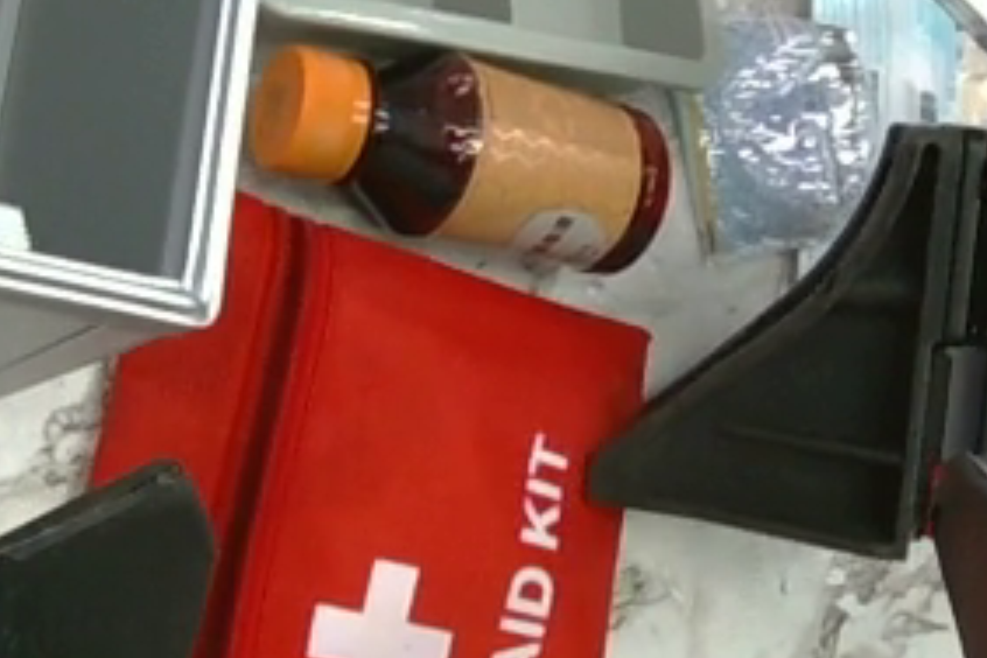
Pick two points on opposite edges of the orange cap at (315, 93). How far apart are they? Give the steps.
Real span ≈ 2.7 cm
Opposite edges: (300, 173), (324, 49)
Apparent span = √((324 - 300)² + (173 - 49)²) = 126 px
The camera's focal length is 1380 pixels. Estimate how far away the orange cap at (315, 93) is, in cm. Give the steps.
Depth = focal length × real span / apparent span = 1380 × 2.7 / 126 = 29.6 cm
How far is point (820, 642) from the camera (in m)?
0.420
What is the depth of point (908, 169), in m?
0.308
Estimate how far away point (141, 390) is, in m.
0.288
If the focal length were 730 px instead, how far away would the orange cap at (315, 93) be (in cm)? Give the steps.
Depth = focal length × real span / apparent span = 730 × 2.7 / 126 = 15.6 cm
